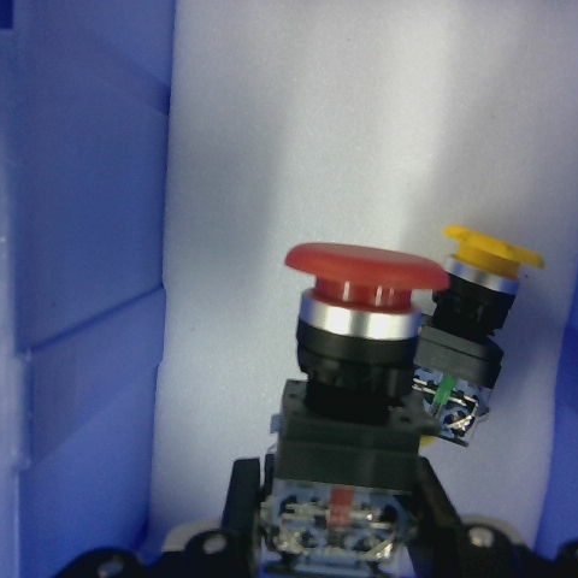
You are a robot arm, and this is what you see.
Query: Toward which side of the frame must the yellow-capped button located at (483, 252) be moved to get to the red-capped button located at (357, 276)? Say left or right.
Result: left
Query: Moving the yellow-capped button located at (483, 252) so it sits at the red-capped button located at (357, 276): farther from the camera, or closer to the camera?
Result: closer
